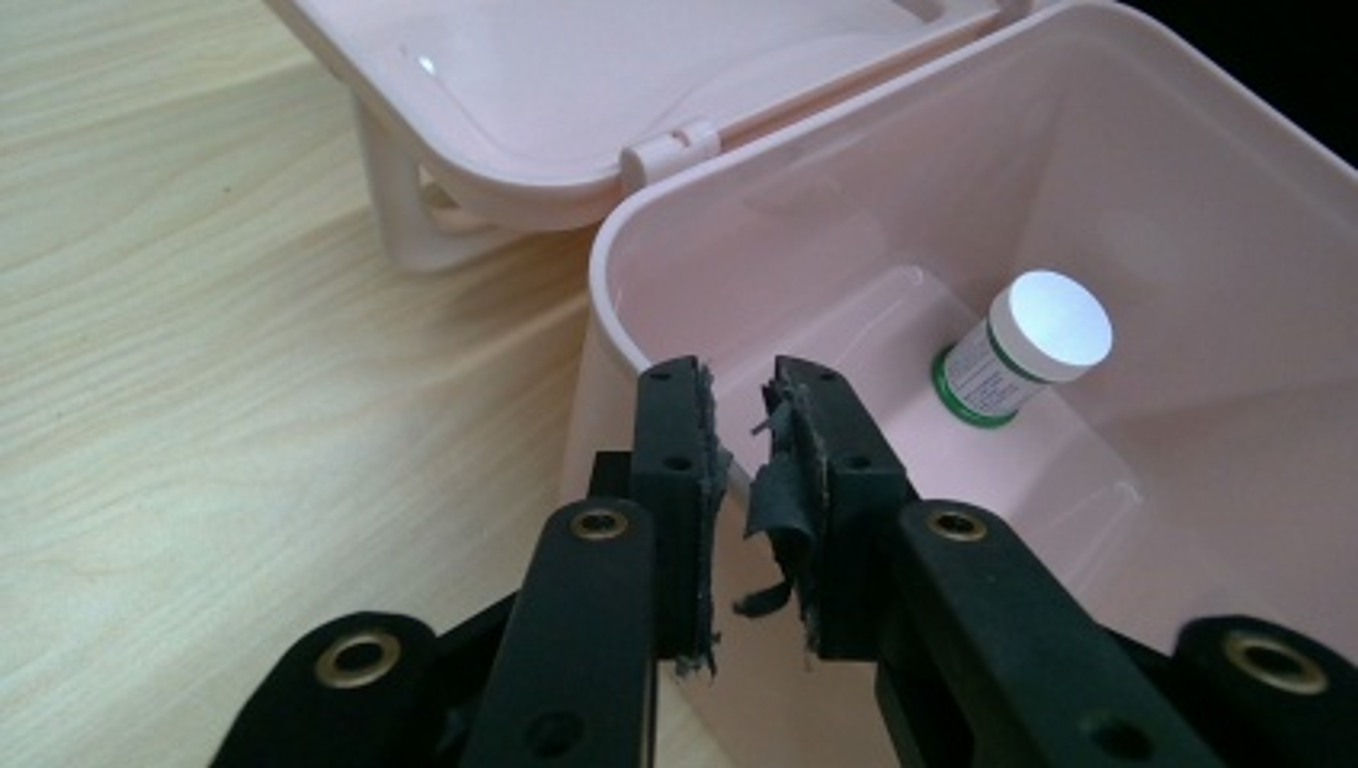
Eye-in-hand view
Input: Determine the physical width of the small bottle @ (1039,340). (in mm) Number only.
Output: 31
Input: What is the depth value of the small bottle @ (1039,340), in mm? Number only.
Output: 232
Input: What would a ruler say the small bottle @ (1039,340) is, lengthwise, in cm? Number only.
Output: 6.3
